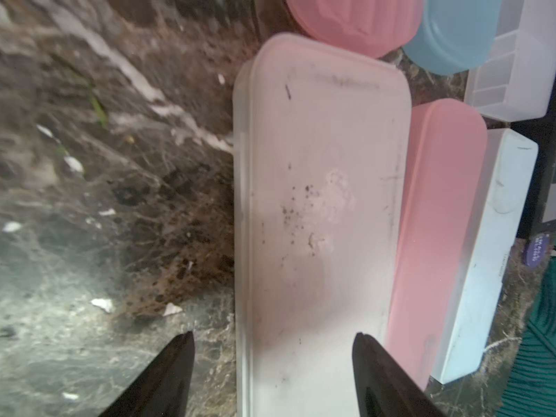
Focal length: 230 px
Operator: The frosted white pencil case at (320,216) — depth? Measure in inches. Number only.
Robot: 4.1
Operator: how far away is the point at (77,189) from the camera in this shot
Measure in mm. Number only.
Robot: 89
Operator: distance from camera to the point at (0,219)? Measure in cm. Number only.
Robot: 8.0
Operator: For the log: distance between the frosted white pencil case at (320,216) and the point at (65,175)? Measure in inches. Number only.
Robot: 4.0
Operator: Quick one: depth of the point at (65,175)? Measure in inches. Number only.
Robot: 3.4
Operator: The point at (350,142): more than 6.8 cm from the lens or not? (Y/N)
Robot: Y.
